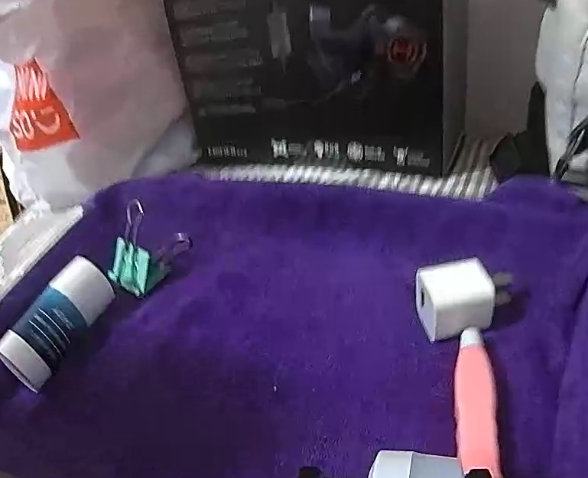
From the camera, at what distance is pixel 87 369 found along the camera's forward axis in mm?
239

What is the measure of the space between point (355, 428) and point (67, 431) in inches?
5.82

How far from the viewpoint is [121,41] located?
336 millimetres

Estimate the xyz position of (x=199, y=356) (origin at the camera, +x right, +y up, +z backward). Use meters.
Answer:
(-0.048, -0.056, -0.227)

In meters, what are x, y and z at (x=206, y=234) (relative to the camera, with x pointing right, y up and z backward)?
(-0.058, 0.005, -0.309)

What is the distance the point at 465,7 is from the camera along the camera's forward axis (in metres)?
0.311

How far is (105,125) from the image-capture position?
364mm

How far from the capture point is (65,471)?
18.7 cm

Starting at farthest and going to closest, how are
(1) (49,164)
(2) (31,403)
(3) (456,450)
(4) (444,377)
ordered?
1. (1) (49,164)
2. (2) (31,403)
3. (4) (444,377)
4. (3) (456,450)

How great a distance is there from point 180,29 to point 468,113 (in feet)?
0.802

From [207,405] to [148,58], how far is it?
28.8 cm

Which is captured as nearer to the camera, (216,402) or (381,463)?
(381,463)

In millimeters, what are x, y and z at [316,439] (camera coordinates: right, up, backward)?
(8, -79, -175)

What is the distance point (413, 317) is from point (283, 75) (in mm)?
208

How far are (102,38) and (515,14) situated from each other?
0.307 metres

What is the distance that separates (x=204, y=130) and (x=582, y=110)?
29.6 cm

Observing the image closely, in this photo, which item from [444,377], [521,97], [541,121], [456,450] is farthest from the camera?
[521,97]

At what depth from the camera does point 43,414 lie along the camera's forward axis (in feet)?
0.721

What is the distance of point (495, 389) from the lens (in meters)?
0.165

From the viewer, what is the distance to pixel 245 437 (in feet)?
0.602

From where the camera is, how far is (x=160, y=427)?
0.197m

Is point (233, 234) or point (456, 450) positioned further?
point (233, 234)

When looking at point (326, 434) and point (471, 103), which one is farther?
point (471, 103)
